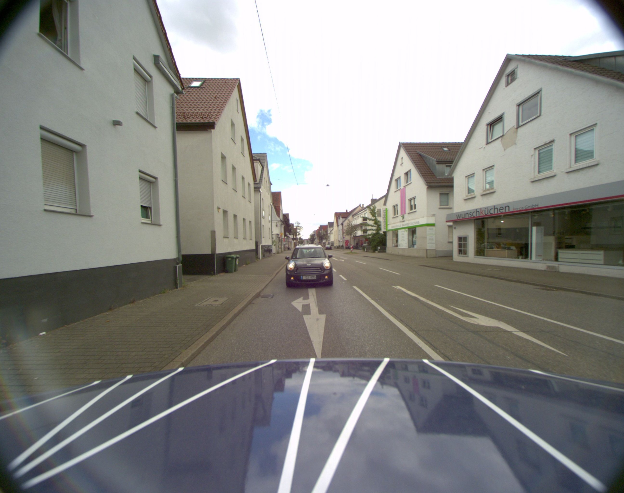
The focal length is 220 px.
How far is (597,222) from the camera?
12249 millimetres

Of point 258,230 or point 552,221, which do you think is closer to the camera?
point 552,221

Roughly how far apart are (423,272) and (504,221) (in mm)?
7934

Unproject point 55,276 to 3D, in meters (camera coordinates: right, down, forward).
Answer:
(-4.55, 0.48, 3.88)

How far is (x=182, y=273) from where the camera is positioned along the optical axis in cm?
781

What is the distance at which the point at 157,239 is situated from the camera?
663cm

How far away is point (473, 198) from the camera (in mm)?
14668

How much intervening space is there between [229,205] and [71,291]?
30.8 ft

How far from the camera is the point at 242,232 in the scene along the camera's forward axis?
15245mm

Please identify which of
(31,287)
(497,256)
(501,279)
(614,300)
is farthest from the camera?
(497,256)

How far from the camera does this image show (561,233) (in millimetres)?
12793

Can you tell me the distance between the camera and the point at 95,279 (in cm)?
461

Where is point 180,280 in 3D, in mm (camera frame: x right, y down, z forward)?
(-4616, 1094, 7618)

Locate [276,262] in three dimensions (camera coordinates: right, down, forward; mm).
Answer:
(-3363, 1215, 20063)

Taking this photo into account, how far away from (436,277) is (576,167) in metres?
7.02

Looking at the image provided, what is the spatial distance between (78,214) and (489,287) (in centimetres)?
1172

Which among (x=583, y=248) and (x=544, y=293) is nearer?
(x=544, y=293)

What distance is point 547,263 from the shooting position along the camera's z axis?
33.6ft

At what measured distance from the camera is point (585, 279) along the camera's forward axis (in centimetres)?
810

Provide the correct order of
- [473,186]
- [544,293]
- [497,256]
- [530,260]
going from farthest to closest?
[473,186], [497,256], [530,260], [544,293]

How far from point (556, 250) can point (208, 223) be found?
742 inches

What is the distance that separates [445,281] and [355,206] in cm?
5927

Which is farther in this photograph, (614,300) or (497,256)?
(497,256)
